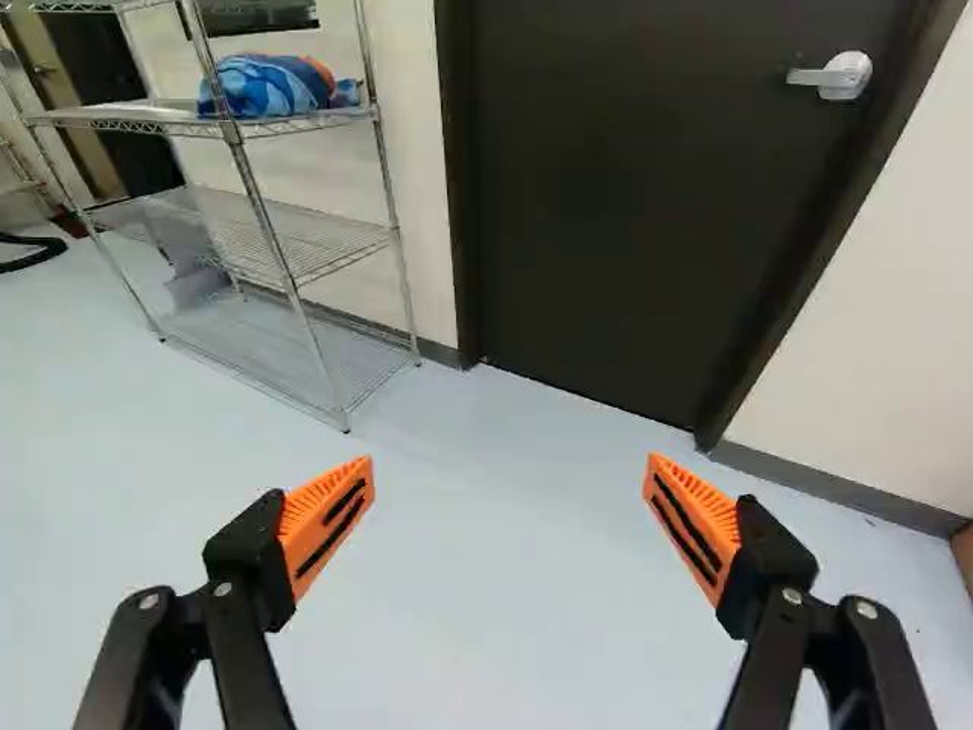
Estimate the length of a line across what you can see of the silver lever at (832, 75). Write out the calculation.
True span: about 13.7 cm
Opposite edges: (788, 75), (870, 75)
Span in the image = 870 - 788 = 82 px
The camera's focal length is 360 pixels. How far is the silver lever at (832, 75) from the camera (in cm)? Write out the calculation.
Depth = focal length * true span / span in the image = 360 * 13.7 / 82 = 60.1 cm
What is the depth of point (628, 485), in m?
1.056
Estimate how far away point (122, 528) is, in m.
0.943
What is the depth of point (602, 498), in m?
1.027
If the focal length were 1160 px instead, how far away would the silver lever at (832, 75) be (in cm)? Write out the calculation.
Depth = focal length * true span / span in the image = 1160 * 13.7 / 82 = 193.8 cm
